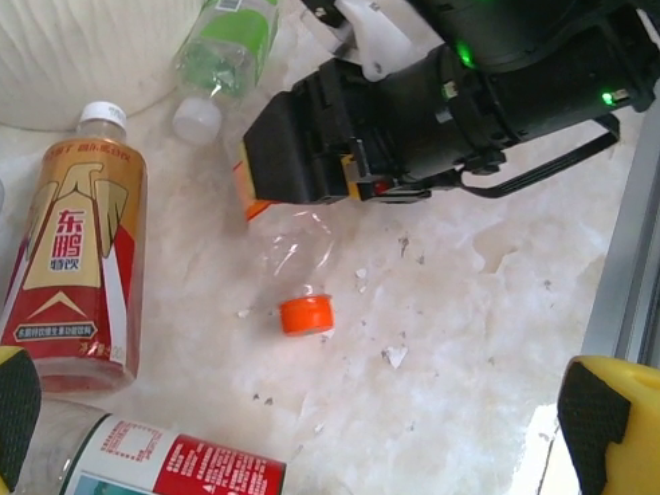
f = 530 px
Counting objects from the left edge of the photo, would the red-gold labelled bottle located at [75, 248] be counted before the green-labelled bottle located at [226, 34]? yes
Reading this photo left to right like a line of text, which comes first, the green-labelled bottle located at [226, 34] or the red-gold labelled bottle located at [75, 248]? the red-gold labelled bottle
